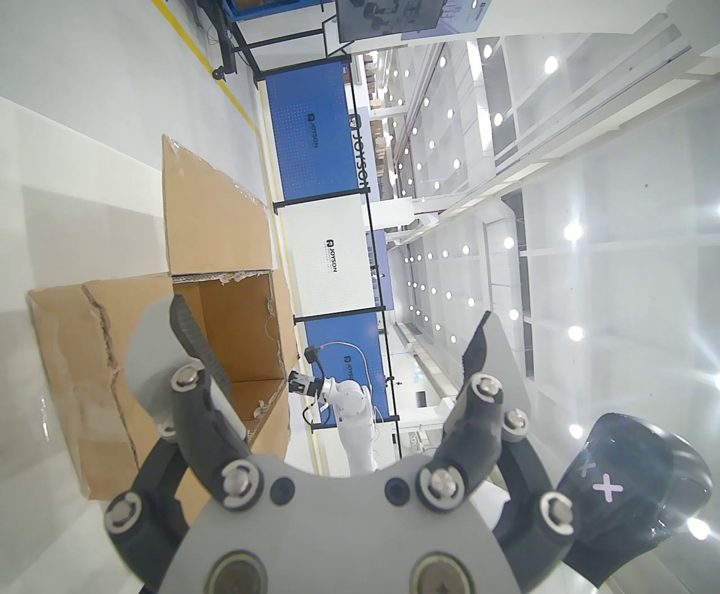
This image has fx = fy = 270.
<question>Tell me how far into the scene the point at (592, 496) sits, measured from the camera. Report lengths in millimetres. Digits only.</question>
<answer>389</answer>
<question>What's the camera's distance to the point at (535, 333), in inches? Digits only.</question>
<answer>185.8</answer>
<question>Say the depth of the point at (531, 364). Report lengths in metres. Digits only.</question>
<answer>5.077</answer>
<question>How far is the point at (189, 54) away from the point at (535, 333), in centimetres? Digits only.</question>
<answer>585.3</answer>
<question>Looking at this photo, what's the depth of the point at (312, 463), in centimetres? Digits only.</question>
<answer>354.4</answer>
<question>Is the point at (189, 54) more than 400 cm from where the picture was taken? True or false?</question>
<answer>False.</answer>
